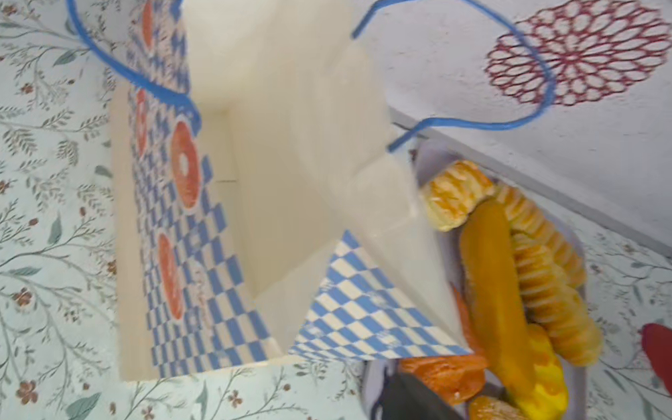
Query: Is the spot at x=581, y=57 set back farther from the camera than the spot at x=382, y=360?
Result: yep
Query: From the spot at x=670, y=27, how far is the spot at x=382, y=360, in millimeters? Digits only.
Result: 460
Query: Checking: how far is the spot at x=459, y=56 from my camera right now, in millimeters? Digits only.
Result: 670
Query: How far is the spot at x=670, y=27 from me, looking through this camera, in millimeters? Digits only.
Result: 621
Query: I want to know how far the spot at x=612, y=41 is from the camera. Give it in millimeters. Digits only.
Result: 638
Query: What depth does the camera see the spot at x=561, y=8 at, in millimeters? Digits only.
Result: 602
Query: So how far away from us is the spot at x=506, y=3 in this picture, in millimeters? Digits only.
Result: 599
